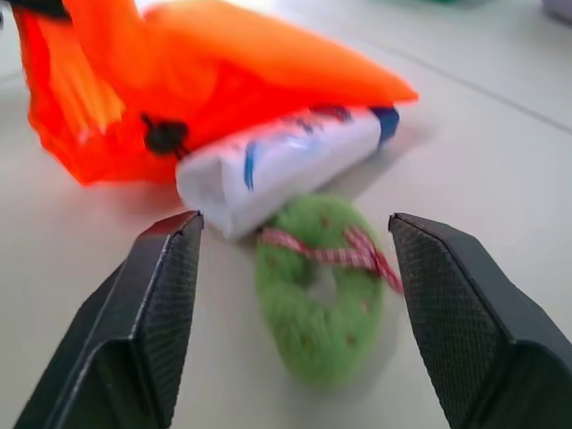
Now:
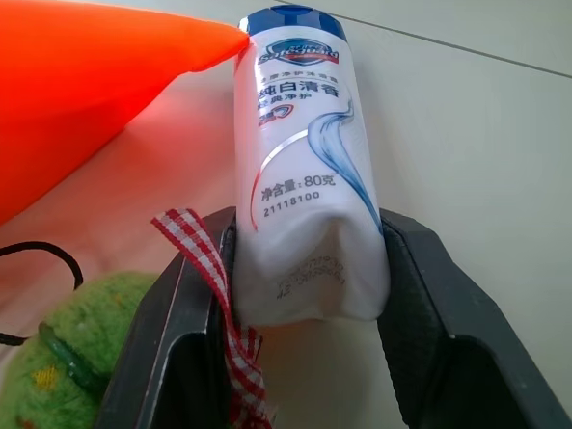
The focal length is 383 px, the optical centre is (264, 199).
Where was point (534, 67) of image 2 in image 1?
out of view
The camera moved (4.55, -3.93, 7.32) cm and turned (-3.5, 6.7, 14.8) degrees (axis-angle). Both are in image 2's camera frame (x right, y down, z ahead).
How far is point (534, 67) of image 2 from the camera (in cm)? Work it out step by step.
Match in image 1: out of view, so can't triangulate
Depth ≈ 15.7 cm
